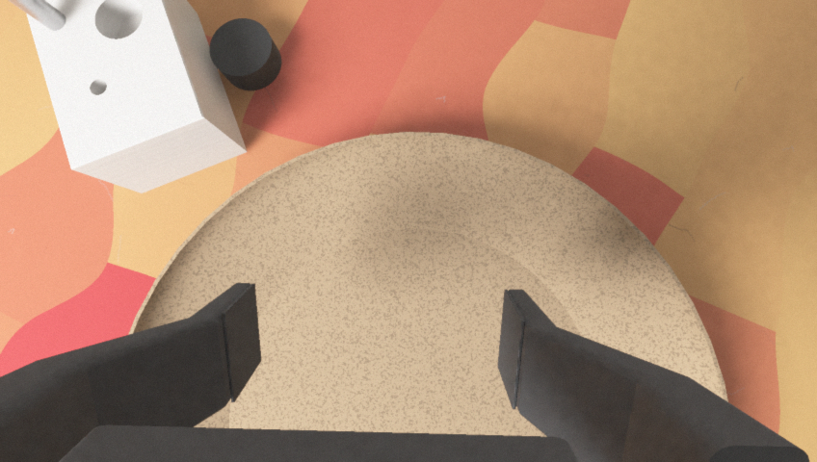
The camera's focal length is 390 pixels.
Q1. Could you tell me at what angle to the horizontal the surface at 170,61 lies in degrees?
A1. 0

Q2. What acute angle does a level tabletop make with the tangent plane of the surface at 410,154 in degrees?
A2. 39

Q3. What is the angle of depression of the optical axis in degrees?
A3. 82

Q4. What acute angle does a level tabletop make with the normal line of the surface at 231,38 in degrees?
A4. 90

